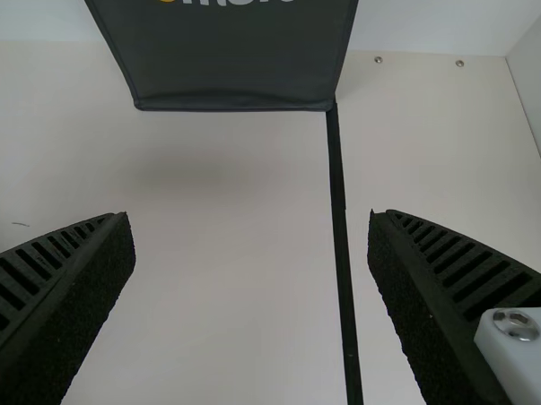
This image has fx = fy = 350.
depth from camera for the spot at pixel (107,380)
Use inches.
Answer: 14.9
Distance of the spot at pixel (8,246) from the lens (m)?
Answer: 0.440
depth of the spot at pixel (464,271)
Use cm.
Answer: 8.2
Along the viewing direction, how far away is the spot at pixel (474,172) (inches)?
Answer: 19.6
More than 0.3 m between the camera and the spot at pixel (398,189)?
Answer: Yep
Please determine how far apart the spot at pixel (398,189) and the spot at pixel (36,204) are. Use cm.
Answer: 48.4
